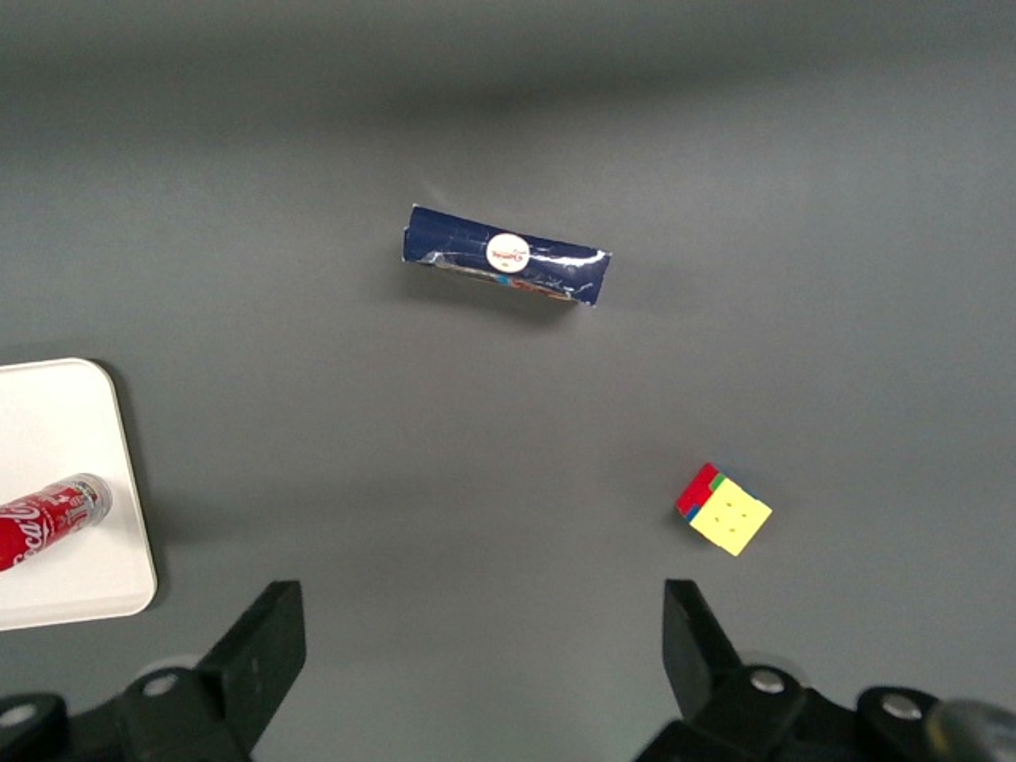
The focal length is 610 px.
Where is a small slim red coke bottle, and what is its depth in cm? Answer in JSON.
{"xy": [37, 519], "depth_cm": 52.2}
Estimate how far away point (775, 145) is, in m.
0.57
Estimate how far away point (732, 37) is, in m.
0.56
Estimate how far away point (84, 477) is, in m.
0.61
